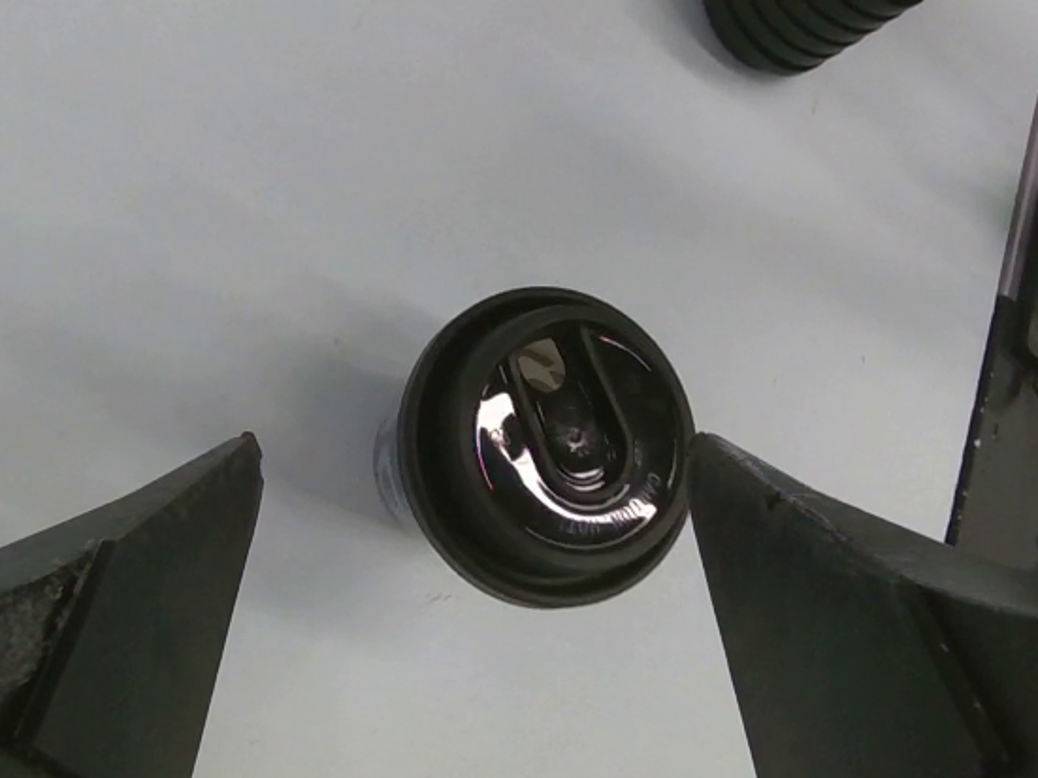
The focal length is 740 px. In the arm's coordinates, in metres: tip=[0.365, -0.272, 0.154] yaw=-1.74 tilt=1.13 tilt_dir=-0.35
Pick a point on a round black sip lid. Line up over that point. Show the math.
Round black sip lid: pixel (545, 428)
Spot straight below the gripper: (413, 473)
Offset right in the picture ≈ 0.035 m
Offset up in the picture ≈ 0.011 m
Picture right, in the arm's axes = (cos(yaw), sin(yaw)) = (cos(-1.74), sin(-1.74)) = (-0.168, -0.986)
Picture up, in the arm's axes = (-sin(yaw), cos(yaw)) = (0.986, -0.168)
Move = offset right × picture right + offset up × picture up = 0.035 × (-0.168, -0.986) + 0.011 × (0.986, -0.168) = (0.005, -0.036) m
New position = tip + move = (0.365, -0.272) + (0.005, -0.036) = (0.370, -0.308) m
Distance to move = √(0.005² + (-0.036)²) = 0.036 m
Lined up already (within 0.02 m)? 0.036 ≥ 0.02, so no
